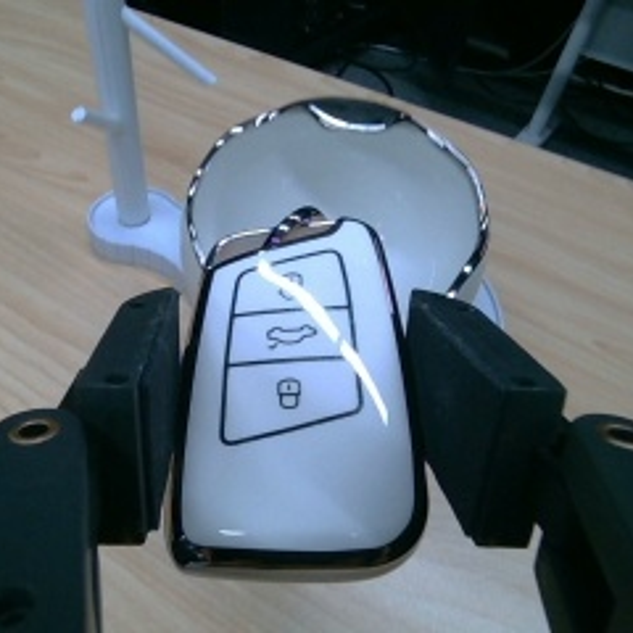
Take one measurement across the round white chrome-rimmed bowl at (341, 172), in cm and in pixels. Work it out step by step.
Physical size: about 12.6 cm
Edges: (205, 163), (486, 232)
Size in pixels = sqrt((486 - 205)^2 + (232 - 163)^2) = 289 px
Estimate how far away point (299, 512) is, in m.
0.082
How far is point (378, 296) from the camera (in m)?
0.105
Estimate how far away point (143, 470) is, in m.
0.076
